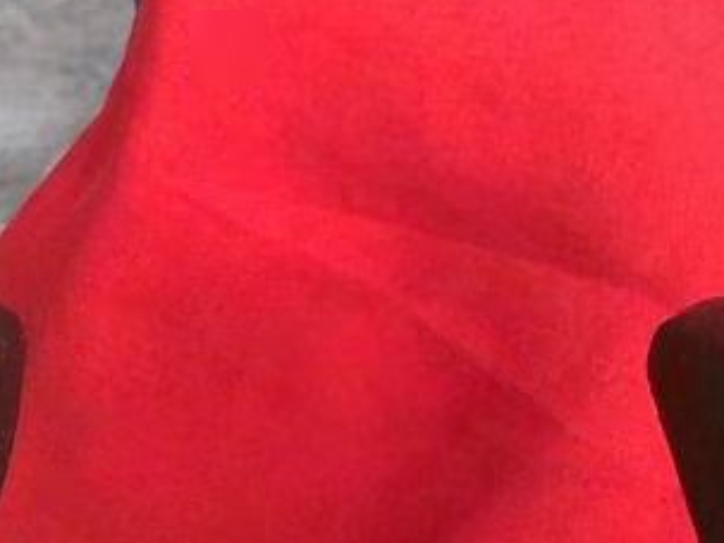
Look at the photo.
Work out how far pixel x=538, y=242 is from the camera's viewpoint. Report lengths in millimetres. Just the number.

224

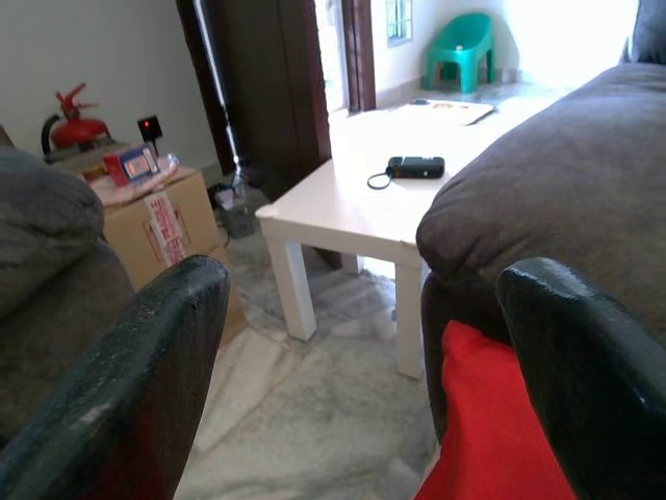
Work out how far pixel x=489, y=366 is from the camera's viewpoint. Report lengths in millimetres. Just the number.

338

